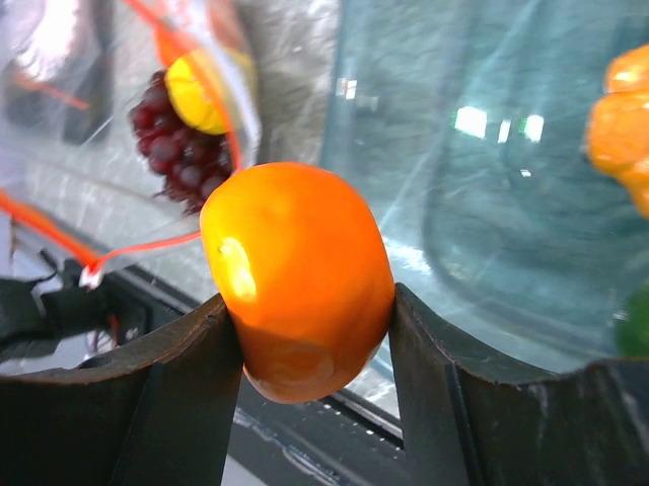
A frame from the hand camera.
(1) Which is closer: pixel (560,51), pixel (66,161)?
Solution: pixel (560,51)
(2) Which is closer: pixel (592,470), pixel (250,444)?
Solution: pixel (592,470)
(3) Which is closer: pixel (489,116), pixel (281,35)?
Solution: pixel (489,116)
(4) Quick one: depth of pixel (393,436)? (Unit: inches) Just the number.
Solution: 12.1
